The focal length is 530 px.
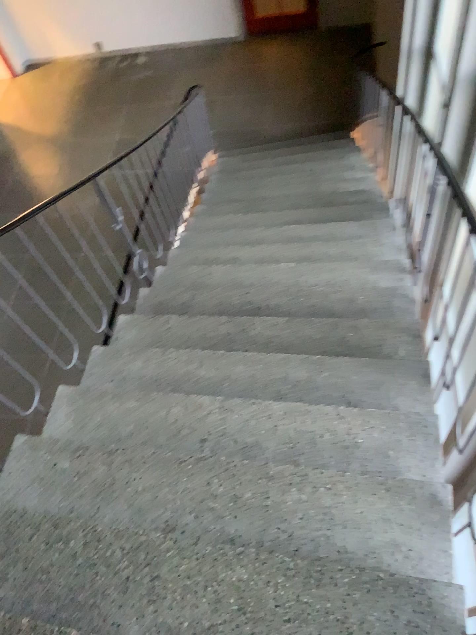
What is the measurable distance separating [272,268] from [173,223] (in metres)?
0.93

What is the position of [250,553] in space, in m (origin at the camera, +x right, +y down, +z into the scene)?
(0.04, 0.72, 1.56)

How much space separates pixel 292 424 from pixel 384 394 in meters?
0.43

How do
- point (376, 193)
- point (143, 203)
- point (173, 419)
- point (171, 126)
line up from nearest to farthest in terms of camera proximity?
point (173, 419)
point (143, 203)
point (171, 126)
point (376, 193)

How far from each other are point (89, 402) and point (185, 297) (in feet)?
3.35

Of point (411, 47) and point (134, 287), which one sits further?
point (411, 47)

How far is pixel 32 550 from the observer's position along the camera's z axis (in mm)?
1652

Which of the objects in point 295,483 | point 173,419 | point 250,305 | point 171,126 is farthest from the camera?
point 171,126

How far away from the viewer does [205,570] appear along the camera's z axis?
1542mm

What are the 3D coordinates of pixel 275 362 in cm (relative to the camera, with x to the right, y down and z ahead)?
(18, 24, 246)

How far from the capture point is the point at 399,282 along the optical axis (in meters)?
3.02

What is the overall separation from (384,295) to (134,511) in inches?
70.8

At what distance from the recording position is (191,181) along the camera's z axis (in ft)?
14.5

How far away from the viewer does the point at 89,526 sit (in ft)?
5.53

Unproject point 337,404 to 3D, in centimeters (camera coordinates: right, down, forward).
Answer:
(42, 39, 220)

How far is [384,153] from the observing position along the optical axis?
15.8ft

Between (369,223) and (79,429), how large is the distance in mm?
2596

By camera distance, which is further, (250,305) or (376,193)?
(376,193)

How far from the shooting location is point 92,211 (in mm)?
2596

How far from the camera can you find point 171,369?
2.45 m

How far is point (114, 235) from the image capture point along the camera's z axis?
2844mm

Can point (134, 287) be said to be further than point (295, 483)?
Yes

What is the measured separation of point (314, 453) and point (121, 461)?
717 millimetres
